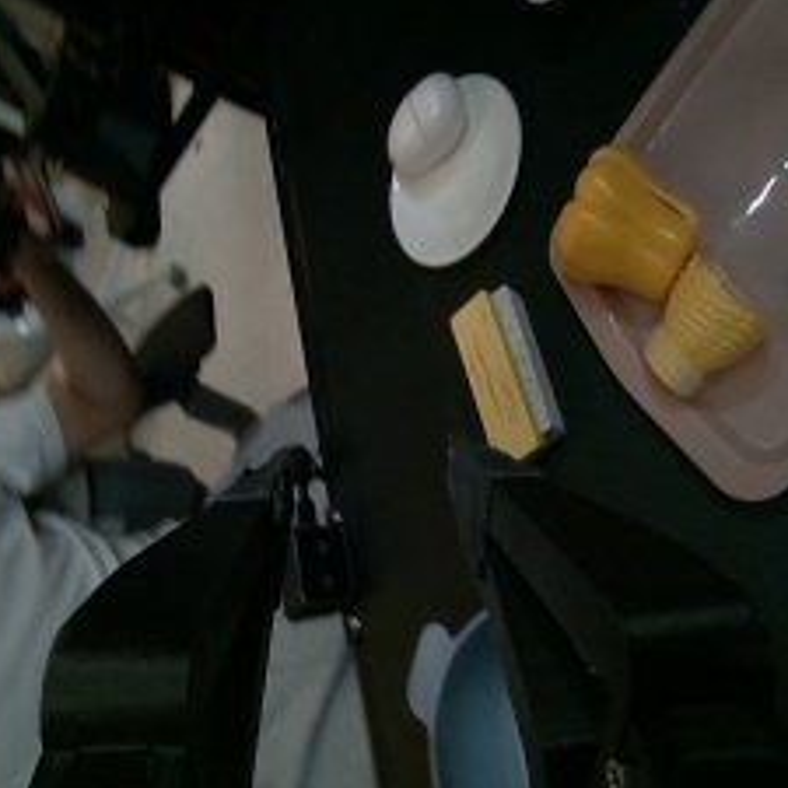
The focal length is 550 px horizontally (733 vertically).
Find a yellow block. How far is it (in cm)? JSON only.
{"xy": [506, 418], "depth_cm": 30.6}
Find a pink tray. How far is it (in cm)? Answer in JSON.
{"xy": [716, 124], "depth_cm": 27.3}
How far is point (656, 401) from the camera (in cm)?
27.0
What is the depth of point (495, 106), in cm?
36.0
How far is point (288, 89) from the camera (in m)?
0.55
